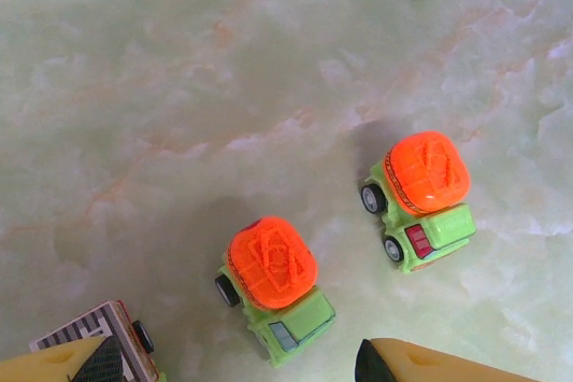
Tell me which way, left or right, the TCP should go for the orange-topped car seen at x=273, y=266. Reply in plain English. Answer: Relative to the gripper, the orange-topped car seen at x=273, y=266 is on the right.
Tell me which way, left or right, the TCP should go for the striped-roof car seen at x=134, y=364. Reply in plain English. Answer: Relative to the gripper, the striped-roof car seen at x=134, y=364 is on the left.
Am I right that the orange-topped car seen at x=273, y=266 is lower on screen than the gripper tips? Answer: No.
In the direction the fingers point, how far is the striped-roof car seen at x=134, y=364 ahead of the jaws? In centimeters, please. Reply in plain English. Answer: For the fingertips to be even with the striped-roof car seen at x=134, y=364, the arm must advance 1.6 centimeters.
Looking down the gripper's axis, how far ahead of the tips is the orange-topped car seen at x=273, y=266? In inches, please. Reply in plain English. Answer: Along the tool axis, the orange-topped car seen at x=273, y=266 sits beyond the tool tip by 1.6 inches.
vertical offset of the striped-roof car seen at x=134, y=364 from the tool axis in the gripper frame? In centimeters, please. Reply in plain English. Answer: In the tool frame, the vertical correction needed to align with the striped-roof car seen at x=134, y=364 is 3.1 centimeters down.
